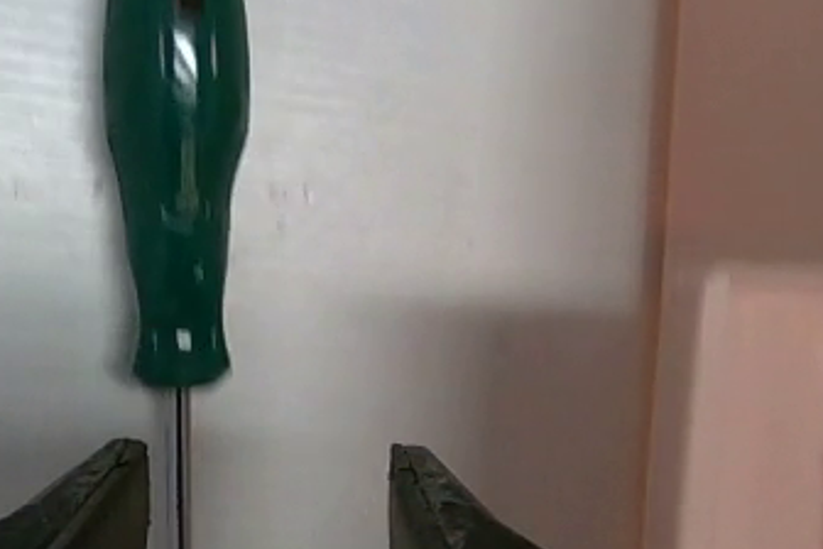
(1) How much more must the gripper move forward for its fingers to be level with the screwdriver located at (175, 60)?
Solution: 3.3 inches
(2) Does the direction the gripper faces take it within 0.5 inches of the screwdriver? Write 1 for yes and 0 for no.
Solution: 0
